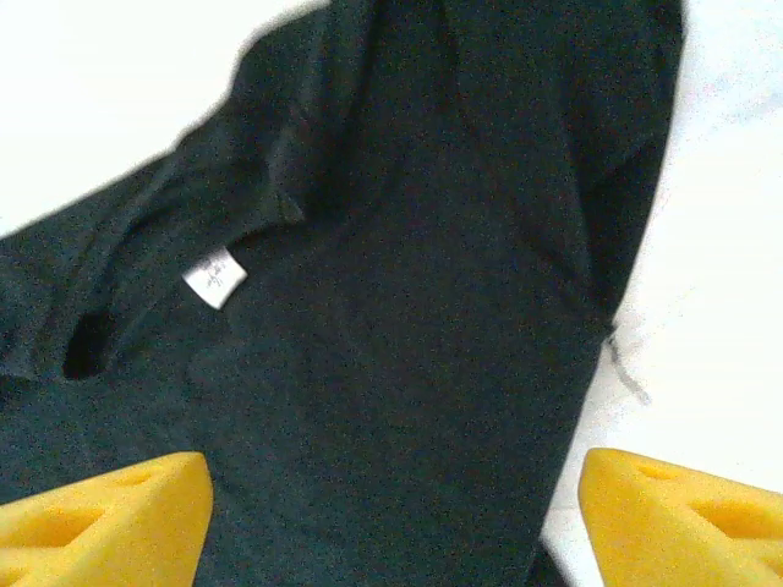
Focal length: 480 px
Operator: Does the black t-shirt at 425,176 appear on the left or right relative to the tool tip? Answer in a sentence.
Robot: From the hand's current position, the black t-shirt at 425,176 is to the right.
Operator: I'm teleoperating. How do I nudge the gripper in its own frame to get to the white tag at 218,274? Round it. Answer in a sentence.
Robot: It's 9 cm to the left, 3 cm down and 16 cm forward.
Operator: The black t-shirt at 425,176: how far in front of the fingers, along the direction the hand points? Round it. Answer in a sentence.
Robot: Depth-wise, along the approach, the black t-shirt at 425,176 lies in front of the fingers by 13 cm.
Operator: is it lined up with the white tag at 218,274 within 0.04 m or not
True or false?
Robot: False.
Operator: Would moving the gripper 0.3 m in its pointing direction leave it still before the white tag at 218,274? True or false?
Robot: False.
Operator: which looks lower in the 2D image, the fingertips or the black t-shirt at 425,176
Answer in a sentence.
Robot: In the 2D image, the fingertips appear lower than the black t-shirt at 425,176.
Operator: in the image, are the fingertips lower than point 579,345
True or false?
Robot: True.
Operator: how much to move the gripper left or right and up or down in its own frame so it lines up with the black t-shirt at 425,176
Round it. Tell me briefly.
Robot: It's 1 cm to the right and 3 cm up.
